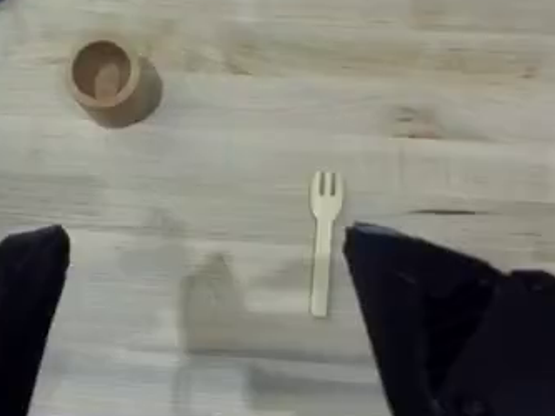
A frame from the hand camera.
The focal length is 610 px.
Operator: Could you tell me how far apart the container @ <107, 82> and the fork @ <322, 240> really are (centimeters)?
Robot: From the container @ <107, 82> to the fork @ <322, 240> it is 20.8cm.
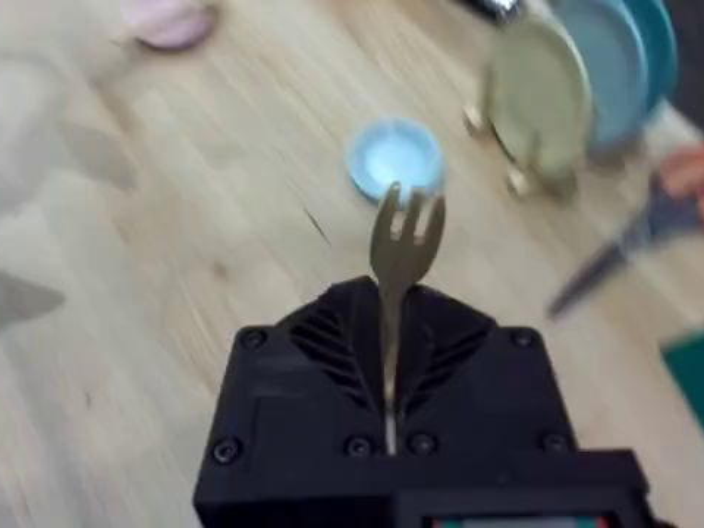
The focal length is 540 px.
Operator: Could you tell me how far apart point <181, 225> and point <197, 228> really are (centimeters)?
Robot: From point <181, 225> to point <197, 228> it is 1.4cm.
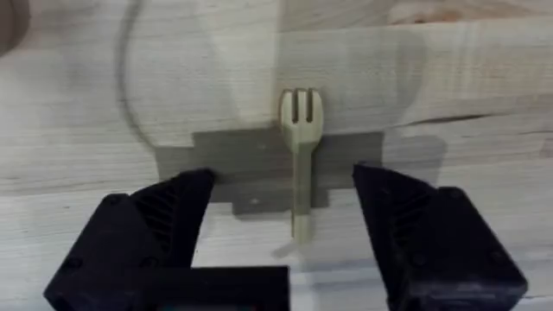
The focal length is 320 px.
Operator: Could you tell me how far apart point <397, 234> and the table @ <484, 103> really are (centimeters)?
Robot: From point <397, 234> to the table @ <484, 103> it is 11.5cm.
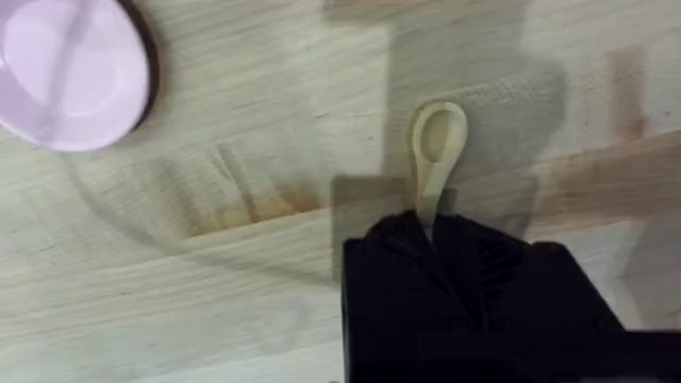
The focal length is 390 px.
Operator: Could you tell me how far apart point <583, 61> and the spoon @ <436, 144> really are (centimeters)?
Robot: From point <583, 61> to the spoon @ <436, 144> it is 7.4cm.
